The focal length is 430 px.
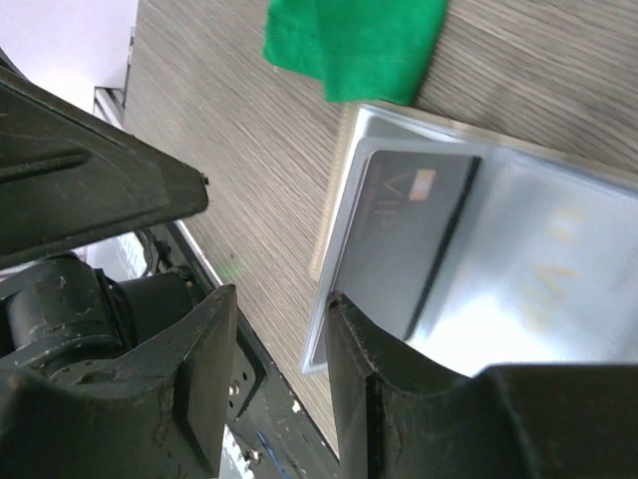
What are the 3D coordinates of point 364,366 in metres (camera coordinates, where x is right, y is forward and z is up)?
(0.008, 0.080, -0.023)

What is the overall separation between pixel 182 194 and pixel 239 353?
216mm

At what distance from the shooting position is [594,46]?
0.142 meters

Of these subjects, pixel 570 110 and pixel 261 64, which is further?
pixel 261 64

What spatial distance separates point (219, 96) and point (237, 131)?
0.034 metres

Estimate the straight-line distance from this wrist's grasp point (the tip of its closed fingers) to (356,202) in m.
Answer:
0.043

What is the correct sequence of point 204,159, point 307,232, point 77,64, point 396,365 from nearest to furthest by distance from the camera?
point 396,365 → point 307,232 → point 204,159 → point 77,64

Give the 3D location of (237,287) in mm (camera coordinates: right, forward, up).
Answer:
(-62, 326, -37)

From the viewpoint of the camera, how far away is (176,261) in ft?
1.247

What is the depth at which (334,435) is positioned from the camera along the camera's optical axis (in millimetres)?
265

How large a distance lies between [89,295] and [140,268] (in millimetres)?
177

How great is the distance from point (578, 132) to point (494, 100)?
3.2 centimetres

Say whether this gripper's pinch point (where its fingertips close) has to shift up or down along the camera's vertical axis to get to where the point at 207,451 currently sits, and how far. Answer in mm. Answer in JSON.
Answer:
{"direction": "down", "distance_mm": 25}

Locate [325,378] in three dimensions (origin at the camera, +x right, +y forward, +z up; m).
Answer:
(0.004, 0.264, -0.085)

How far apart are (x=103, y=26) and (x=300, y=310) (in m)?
0.394

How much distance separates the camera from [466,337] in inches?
6.95

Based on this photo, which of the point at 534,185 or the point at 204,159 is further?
the point at 204,159

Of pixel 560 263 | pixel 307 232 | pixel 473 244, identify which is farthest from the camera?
pixel 307 232

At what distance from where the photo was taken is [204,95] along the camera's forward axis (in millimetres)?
321

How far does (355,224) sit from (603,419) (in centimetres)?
10.6

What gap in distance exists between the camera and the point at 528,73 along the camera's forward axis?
0.157 meters

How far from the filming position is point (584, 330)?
0.461 ft

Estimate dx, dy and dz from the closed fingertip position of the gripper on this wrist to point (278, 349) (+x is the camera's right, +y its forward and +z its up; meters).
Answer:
(-0.014, 0.149, -0.057)

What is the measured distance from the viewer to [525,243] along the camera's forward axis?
15.4cm

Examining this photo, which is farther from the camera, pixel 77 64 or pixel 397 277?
pixel 77 64

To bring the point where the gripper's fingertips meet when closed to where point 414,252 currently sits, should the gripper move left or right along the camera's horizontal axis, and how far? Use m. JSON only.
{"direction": "right", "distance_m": 0.048}

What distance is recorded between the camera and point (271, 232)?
28.3 centimetres
